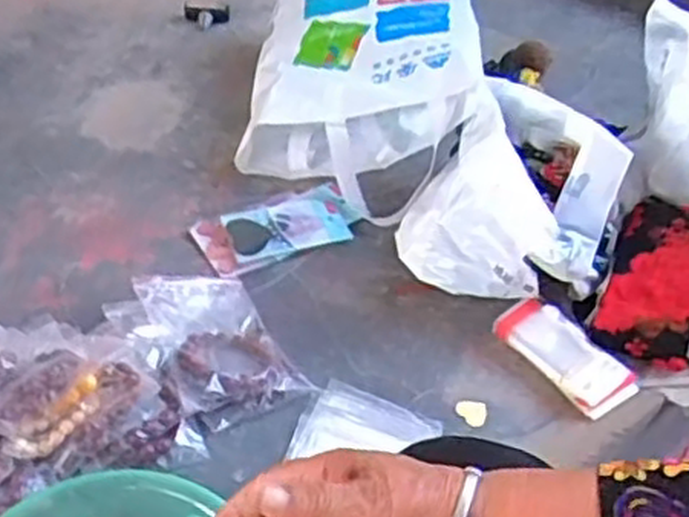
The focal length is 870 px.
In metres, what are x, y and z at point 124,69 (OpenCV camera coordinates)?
(-0.321, -0.276, 1.266)

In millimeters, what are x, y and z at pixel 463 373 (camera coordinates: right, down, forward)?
(117, 114, 855)

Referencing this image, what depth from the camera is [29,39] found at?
1302mm

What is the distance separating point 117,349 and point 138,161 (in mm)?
371

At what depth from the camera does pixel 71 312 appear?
89.2 cm

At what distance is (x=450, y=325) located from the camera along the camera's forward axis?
90.9 centimetres

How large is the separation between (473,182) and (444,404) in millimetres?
229

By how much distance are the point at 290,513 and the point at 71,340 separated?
18.58 inches

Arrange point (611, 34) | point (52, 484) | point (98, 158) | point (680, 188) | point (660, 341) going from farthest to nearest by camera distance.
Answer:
point (611, 34)
point (98, 158)
point (680, 188)
point (660, 341)
point (52, 484)

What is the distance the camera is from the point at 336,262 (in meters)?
0.970

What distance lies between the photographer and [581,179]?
876mm

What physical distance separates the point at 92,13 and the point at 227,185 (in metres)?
0.486

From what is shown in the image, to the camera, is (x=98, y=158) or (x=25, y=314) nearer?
(x=25, y=314)

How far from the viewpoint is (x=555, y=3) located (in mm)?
1435

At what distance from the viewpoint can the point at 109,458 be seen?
73.9 cm

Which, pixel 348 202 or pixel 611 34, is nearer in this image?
pixel 348 202

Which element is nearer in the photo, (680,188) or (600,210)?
(600,210)

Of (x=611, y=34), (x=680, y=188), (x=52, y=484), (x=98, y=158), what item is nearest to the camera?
(x=52, y=484)

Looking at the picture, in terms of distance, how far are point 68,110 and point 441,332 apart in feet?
2.010

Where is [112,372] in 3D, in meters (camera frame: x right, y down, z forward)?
(-0.204, 0.100, 0.759)

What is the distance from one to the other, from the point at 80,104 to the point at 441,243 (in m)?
0.565

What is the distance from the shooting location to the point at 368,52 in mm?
1074

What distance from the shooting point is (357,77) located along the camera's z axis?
104.6 cm
